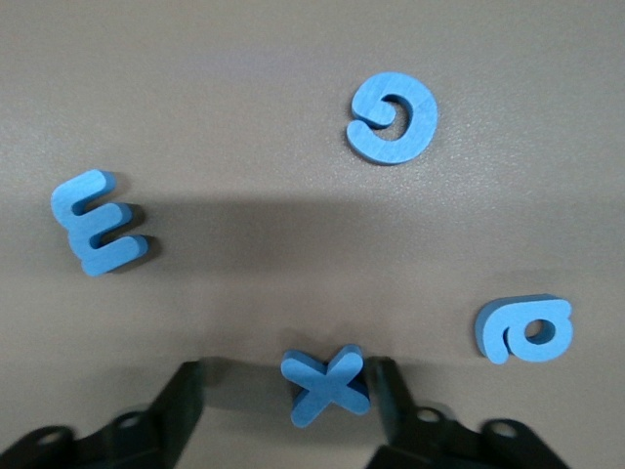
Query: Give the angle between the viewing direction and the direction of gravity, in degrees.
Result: 7
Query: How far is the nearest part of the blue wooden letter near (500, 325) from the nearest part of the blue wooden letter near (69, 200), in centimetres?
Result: 12.7
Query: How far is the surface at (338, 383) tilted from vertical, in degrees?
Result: 89
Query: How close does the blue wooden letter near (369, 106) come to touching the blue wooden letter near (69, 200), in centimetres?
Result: 8.4
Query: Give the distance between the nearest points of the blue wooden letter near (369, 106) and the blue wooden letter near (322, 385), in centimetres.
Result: 6.8
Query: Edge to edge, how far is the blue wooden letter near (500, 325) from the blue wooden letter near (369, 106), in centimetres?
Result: 6.2
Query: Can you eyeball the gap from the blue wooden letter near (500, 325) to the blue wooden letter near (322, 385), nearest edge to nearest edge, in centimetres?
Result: 4.4
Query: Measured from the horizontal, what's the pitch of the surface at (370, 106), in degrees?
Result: 2
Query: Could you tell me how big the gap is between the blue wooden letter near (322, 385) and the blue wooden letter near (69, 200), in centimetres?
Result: 6.5
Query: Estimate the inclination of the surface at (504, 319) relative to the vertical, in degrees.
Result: 89
